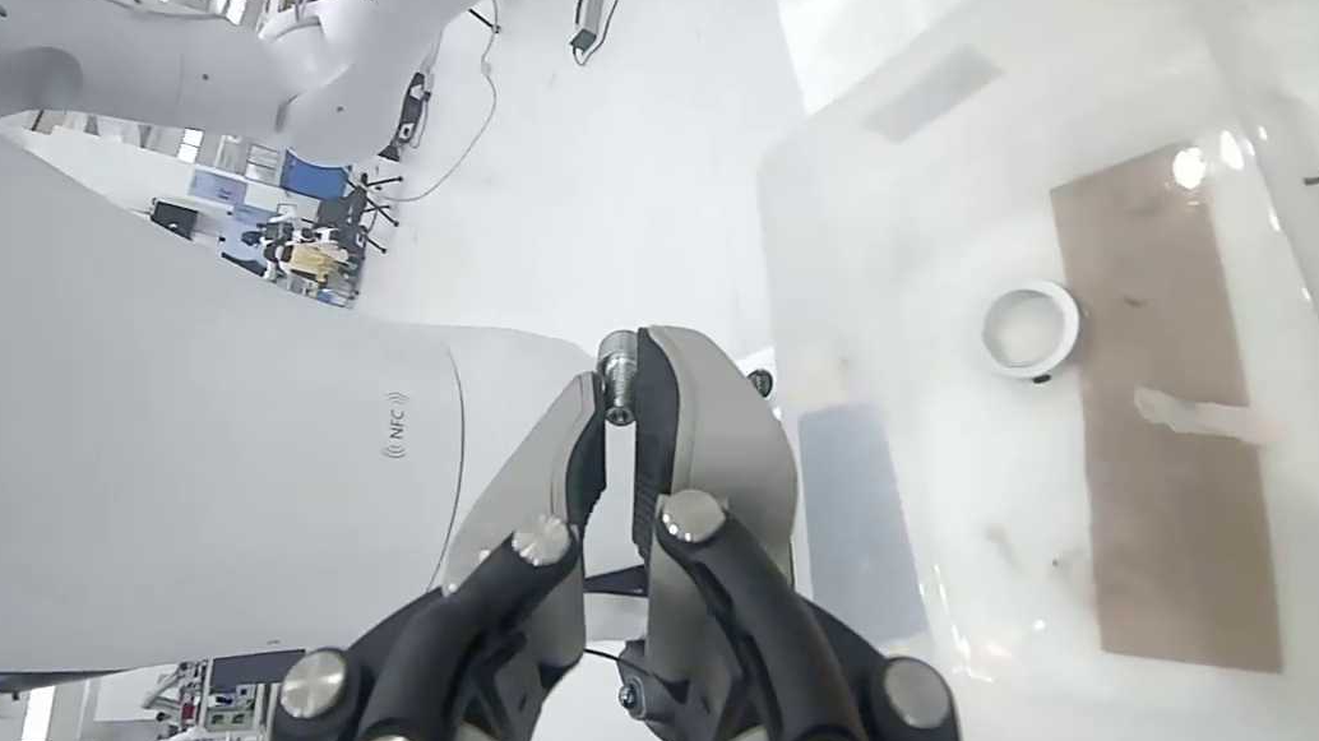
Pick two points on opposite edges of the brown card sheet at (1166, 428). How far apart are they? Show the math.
True span: about 21.7 cm
Edges: (1138, 157), (1192, 663)
Span in the image = sqrt((1192 - 1138)^2 + (663 - 157)^2) = 509 px
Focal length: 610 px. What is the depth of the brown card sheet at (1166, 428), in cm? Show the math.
Depth = focal length * true span / span in the image = 610 * 21.7 / 509 = 26.0 cm
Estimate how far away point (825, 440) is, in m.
0.381
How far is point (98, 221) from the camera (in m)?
0.273
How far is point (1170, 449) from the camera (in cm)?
24.3
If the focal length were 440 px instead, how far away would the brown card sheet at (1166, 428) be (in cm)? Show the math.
Depth = focal length * true span / span in the image = 440 * 21.7 / 509 = 18.8 cm
